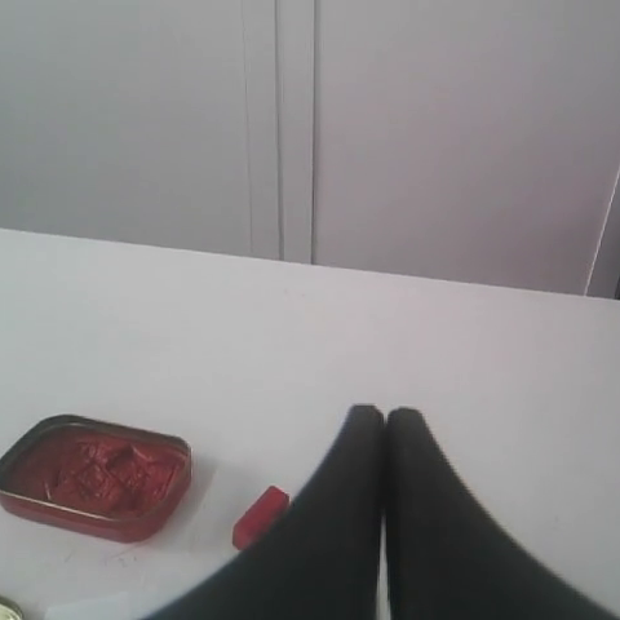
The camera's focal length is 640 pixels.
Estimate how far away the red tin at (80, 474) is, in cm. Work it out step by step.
Physical size ~ 14.0 cm
Endpoints: (2, 457), (181, 496)
Size in pixels = sqrt((181 - 2)**2 + (496 - 457)**2) = 183 px
Distance from the camera = focal length * physical size / size in pixels = 640 * 14.0 / 183 = 49.0 cm
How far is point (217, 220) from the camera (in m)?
1.007
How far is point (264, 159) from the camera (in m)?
0.952
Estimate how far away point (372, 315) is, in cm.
70.8
